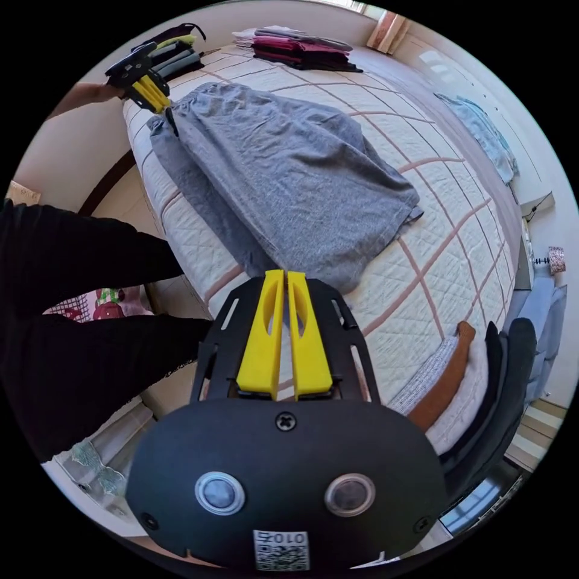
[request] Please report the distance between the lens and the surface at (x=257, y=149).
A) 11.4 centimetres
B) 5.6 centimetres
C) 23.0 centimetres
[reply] C)
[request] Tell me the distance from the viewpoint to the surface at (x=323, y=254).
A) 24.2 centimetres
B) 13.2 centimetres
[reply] A)
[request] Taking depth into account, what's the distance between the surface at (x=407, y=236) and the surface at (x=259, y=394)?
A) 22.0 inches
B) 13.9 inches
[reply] B)
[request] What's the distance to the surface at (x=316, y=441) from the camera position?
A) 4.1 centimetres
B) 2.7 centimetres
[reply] A)
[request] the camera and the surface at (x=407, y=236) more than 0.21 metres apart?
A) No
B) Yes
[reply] B)
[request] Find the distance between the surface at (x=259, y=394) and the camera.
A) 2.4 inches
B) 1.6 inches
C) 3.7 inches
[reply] A)
